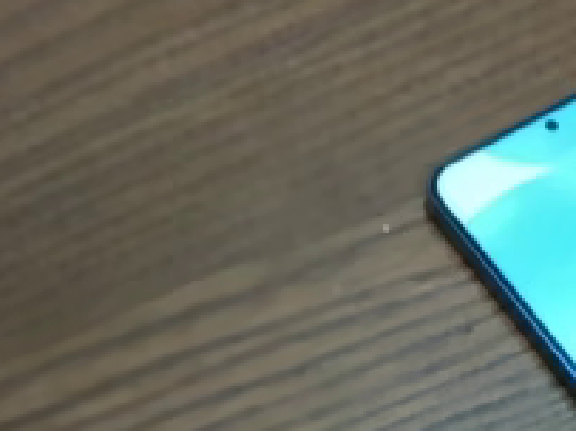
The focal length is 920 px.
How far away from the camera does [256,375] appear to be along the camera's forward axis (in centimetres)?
20.4

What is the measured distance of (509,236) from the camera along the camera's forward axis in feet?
0.675

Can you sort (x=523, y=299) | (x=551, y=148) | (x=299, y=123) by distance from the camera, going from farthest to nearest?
(x=299, y=123) > (x=551, y=148) > (x=523, y=299)

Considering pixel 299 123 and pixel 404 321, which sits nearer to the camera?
pixel 404 321

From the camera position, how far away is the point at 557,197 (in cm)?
21.0

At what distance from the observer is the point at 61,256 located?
227 millimetres

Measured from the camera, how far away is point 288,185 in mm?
231

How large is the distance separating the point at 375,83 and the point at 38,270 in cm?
9.3

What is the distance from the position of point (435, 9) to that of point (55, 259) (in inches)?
4.68

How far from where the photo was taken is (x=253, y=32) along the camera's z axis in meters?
0.262

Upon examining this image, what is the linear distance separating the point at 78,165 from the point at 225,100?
3.8 cm

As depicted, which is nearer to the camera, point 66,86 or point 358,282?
point 358,282

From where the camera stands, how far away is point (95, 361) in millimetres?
211

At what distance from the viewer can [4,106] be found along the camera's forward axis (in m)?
0.255

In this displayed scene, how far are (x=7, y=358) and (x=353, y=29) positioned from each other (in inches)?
4.71

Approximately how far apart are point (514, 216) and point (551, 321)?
2.8cm

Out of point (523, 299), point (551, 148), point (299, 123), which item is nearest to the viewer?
point (523, 299)

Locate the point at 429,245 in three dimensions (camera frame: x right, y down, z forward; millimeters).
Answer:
(33, 7, 217)

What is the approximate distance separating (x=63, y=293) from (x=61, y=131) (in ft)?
0.153

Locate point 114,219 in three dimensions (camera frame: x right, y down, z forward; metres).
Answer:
(-0.038, 0.001, 0.231)

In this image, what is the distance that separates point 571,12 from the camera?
0.256m

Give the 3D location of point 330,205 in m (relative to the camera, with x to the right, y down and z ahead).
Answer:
(0.011, -0.002, 0.227)

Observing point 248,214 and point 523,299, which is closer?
point 523,299
